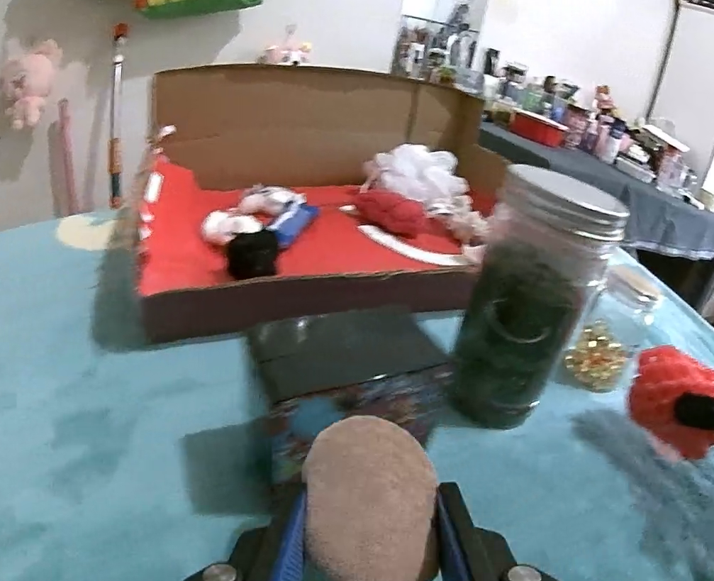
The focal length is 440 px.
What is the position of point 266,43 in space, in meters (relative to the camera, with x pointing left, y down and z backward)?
(0.263, -0.747, -1.127)

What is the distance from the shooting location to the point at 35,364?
20.5 cm

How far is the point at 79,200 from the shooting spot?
1139mm

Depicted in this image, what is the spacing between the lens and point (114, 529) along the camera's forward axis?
0.441ft

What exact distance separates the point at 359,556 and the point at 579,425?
18.9 centimetres

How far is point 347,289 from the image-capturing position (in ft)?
0.828

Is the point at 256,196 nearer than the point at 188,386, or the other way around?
the point at 188,386

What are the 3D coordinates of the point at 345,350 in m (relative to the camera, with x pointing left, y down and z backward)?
(0.004, 0.020, -0.147)

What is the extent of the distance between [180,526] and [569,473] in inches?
7.47

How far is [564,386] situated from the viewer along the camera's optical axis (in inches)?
10.01

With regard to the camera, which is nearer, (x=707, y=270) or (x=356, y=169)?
(x=356, y=169)

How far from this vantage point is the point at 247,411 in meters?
0.201

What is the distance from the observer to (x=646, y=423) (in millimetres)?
194

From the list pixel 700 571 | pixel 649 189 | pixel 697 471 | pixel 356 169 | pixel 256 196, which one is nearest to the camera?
pixel 700 571

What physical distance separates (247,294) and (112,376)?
0.087m

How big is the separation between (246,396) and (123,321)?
0.106 meters

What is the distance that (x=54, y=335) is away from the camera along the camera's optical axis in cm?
22.9

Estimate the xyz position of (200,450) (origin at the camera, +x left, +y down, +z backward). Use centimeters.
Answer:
(7.1, 6.9, -17.7)

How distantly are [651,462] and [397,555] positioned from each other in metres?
0.207

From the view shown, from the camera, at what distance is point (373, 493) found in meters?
0.101

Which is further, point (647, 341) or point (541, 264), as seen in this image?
point (647, 341)

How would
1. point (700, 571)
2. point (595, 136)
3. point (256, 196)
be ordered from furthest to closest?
point (595, 136), point (256, 196), point (700, 571)

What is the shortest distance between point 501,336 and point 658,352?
9.9 centimetres
